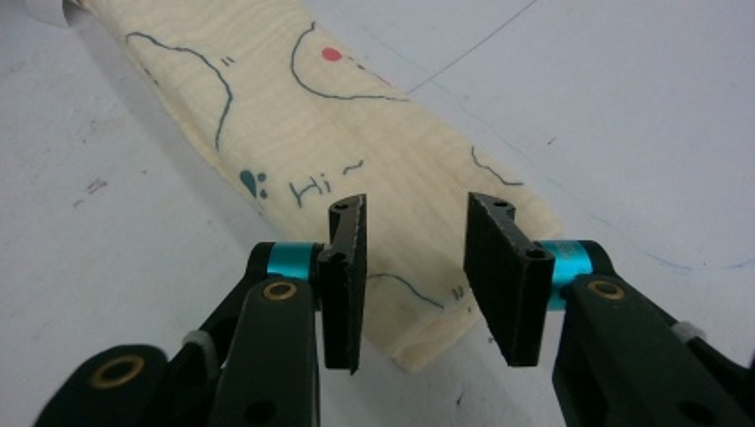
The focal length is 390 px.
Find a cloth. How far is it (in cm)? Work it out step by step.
Location: (303, 127)
Opposite edges: (243, 192), (374, 74)
Apparent size = √((374 - 243)² + (192 - 74)²) = 176 px
True size ≈ 6.2 cm
Distance from the camera = focal length · true size / apparent size = 390 · 6.2 / 176 = 13.7 cm
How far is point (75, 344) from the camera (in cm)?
13.4
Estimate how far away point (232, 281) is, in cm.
13.7
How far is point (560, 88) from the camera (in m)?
0.16
